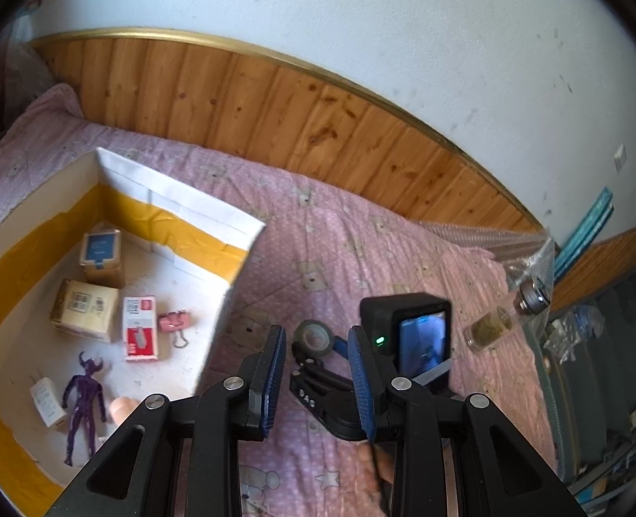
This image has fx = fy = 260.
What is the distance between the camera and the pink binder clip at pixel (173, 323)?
Its depth is about 23.9 centimeters.
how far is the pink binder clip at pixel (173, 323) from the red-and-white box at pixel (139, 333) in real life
About 4.0 centimeters apart.
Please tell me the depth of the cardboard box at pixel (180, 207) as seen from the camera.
I'd say 23.1 centimeters.
